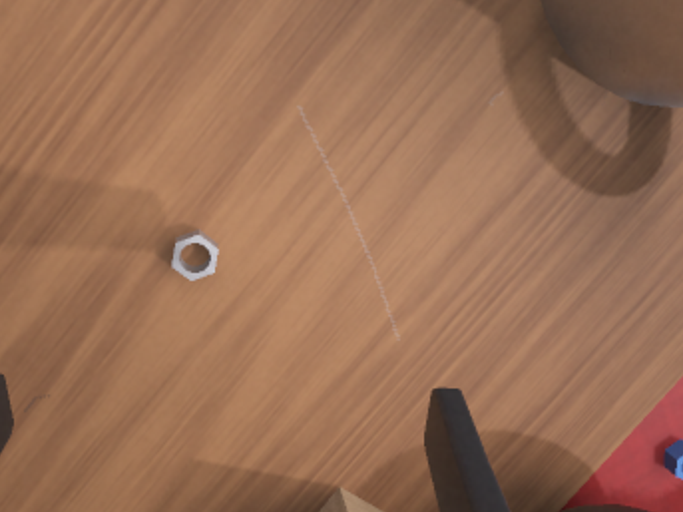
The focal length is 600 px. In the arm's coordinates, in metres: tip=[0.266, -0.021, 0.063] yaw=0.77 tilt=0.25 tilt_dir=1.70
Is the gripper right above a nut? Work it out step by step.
Nut: at (198, 269)
Spot straight below the gripper: (214, 289)
Error right in the picture ≈ -0.004 m
Error up in the picture ≈ 0.006 m
Picture right, in the arm's axes = (cos(yaw), sin(yaw)) = (cos(0.77), sin(0.77)) = (0.718, 0.696)
Picture up, in the arm's axes = (-sin(yaw), cos(yaw)) = (-0.696, 0.718)
Move = error right × picture right + error up × picture up = -0.004 × (0.718, 0.696) + 0.006 × (-0.696, 0.718) = (-0.007, 0.002) m
New position = tip + move = (0.266, -0.021) + (-0.007, 0.002) = (0.259, -0.019) m
Length of the move = √((-0.007)² + 0.002²) = 0.007 m
Lined up (within 0.02 m)? 0.007 < 0.02, so yes
